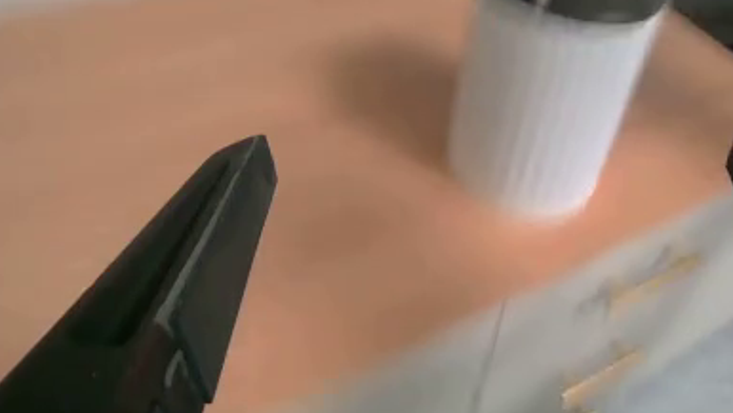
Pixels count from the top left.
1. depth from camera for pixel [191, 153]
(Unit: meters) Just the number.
0.588
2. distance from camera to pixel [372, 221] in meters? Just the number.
0.547
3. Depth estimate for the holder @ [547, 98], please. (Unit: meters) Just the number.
0.454
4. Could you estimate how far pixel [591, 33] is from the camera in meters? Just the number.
0.410
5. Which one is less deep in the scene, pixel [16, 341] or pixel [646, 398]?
pixel [16, 341]
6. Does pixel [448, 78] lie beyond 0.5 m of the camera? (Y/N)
Y.
